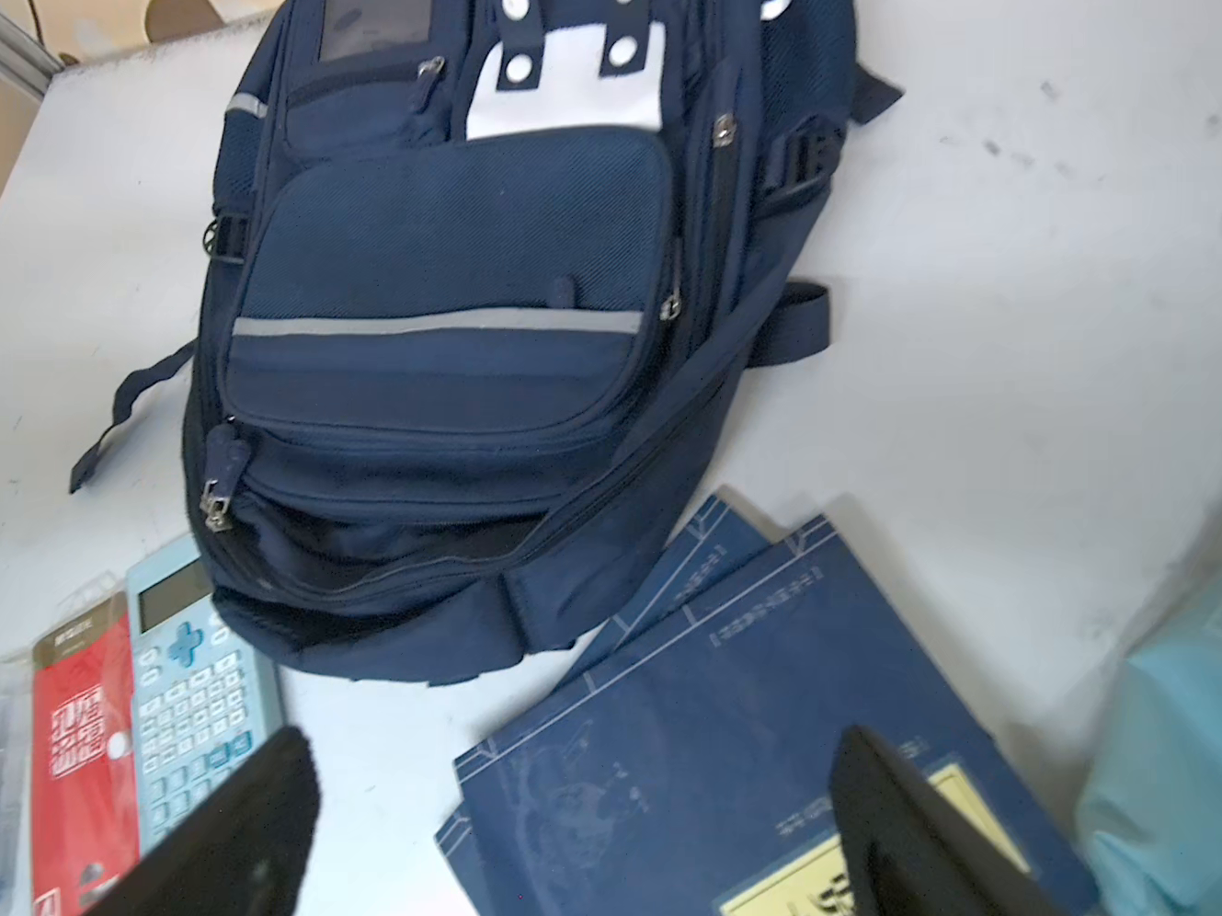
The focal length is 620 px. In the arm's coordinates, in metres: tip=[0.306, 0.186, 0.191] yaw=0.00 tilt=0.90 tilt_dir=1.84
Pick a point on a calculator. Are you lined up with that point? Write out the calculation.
Calculator: pixel (207, 704)
Where the gripper would land if lowered vertically: (699, 724)
Offset right in the image ~ -0.246 m
Offset up in the image ~ 0.002 m
Image right, in the arm's axes = (cos(yaw), sin(yaw)) = (cos(0.00), sin(0.00)) = (1.000, 0.000)
Image up, in the arm's axes = (-sin(yaw), cos(yaw)) = (0.000, 1.000)
Move = offset right * image right + offset up * image up = -0.246 * (1.000, 0.000) + 0.002 * (0.000, 1.000) = (-0.246, 0.002) m
Target = tip + move = (0.306, 0.186) + (-0.246, 0.002) = (0.060, 0.188) m
Length of the move = sqrt((-0.246)**2 + 0.002**2) = 0.246 m
Lined up (within 0.02 m)? 0.246 >= 0.02, so no
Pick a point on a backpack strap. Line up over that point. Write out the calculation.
Backpack strap: pixel (152, 374)
Where the gripper would land if lowered vertically: (699, 724)
Offset right in the image ~ -0.343 m
Offset up in the image ~ 0.187 m
Image right, in the arm's axes = (cos(yaw), sin(yaw)) = (cos(0.00), sin(0.00)) = (1.000, 0.000)
Image up, in the arm's axes = (-sin(yaw), cos(yaw)) = (0.000, 1.000)
Move = offset right * image right + offset up * image up = -0.343 * (1.000, 0.000) + 0.187 * (0.000, 1.000) = (-0.343, 0.187) m
Target = tip + move = (0.306, 0.186) + (-0.343, 0.187) = (-0.037, 0.373) m
Length of the move = sqrt((-0.343)**2 + 0.187**2) = 0.391 m
Lined up to begin with (within 0.02 m)? 0.391 >= 0.02, so no
